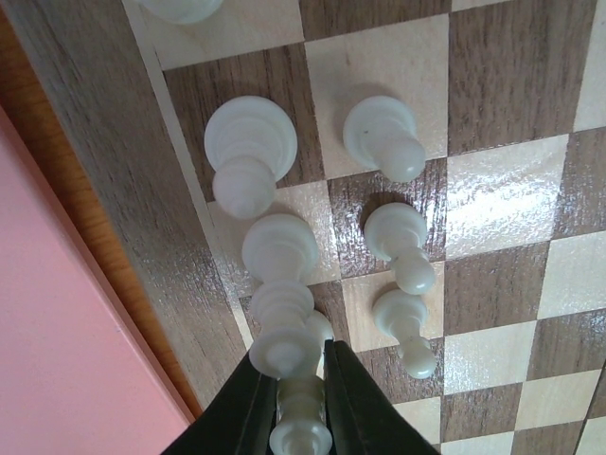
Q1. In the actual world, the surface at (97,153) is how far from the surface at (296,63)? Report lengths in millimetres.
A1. 49 mm

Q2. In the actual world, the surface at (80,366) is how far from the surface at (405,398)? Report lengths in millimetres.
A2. 125 mm

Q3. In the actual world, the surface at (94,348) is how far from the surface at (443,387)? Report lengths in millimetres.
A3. 130 mm

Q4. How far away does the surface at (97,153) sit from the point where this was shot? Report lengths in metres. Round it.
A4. 0.08 m

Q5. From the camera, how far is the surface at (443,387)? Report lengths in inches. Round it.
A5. 5 in

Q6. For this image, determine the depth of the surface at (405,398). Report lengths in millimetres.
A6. 132 mm

